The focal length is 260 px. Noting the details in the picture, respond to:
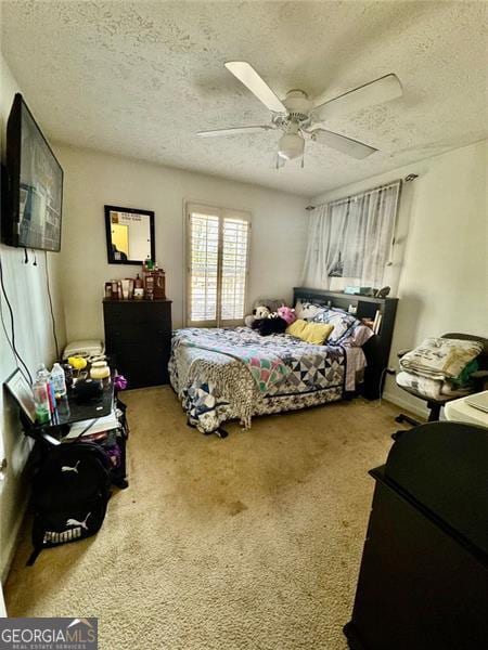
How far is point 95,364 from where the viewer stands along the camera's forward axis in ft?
7.02

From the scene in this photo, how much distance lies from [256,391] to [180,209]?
245 centimetres

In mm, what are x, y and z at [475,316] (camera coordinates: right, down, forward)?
(2049, -72, 2328)

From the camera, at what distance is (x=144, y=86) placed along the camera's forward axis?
5.71 feet

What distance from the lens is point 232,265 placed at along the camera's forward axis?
3738 mm

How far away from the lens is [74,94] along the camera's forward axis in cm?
188

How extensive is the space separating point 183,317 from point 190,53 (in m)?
2.62

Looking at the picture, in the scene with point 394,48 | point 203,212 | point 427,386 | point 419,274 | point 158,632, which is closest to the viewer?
point 158,632

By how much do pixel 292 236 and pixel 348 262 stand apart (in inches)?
41.5

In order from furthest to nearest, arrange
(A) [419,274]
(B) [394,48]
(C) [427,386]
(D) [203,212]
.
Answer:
(D) [203,212], (A) [419,274], (C) [427,386], (B) [394,48]

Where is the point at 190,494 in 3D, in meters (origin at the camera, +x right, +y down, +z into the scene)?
(-0.34, 1.08, 1.67)

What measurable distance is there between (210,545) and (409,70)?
2836 mm

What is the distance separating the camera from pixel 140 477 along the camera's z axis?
1798 mm

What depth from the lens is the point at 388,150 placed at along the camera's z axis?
8.21ft

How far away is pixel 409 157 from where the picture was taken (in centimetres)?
264

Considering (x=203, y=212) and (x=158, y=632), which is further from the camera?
(x=203, y=212)

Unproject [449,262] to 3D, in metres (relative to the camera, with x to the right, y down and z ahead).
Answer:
(1.95, -0.59, 2.50)

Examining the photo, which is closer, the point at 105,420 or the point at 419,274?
the point at 105,420

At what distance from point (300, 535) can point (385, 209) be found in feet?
10.5

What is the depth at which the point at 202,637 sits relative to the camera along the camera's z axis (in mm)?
1019

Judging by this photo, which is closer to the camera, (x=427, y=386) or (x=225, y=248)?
(x=427, y=386)

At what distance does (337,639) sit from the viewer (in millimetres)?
1025

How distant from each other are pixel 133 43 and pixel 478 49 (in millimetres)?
1796
